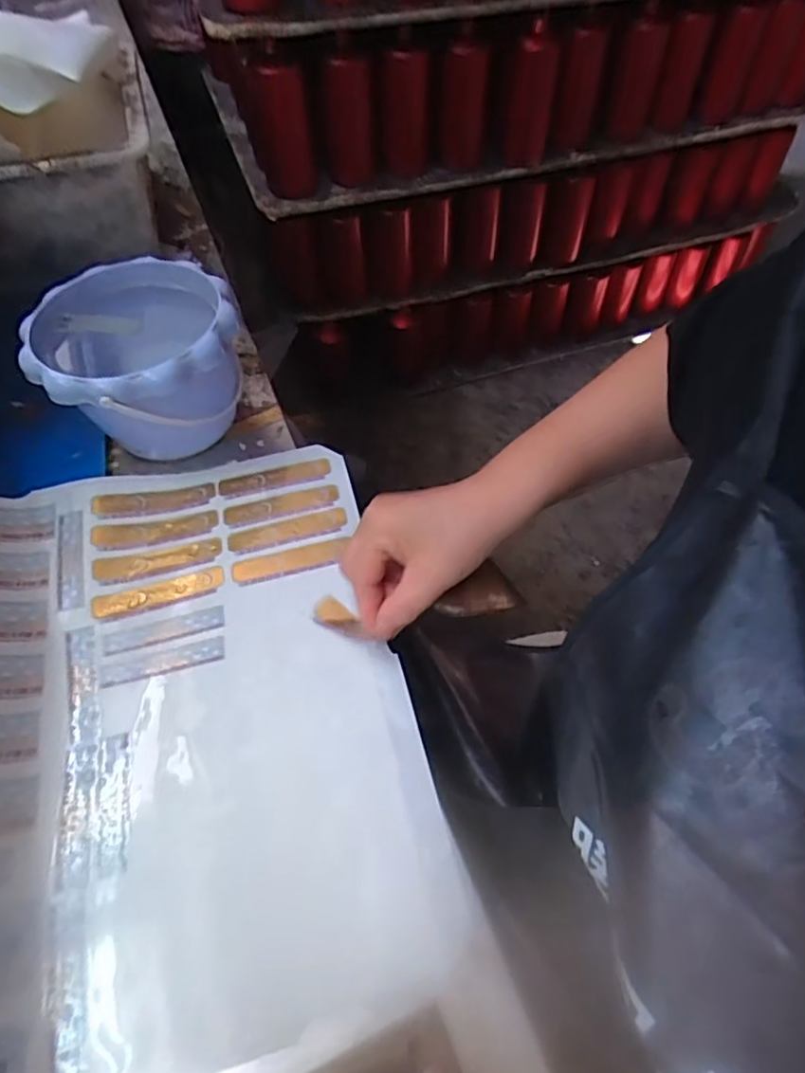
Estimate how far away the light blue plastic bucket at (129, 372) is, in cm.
53.0
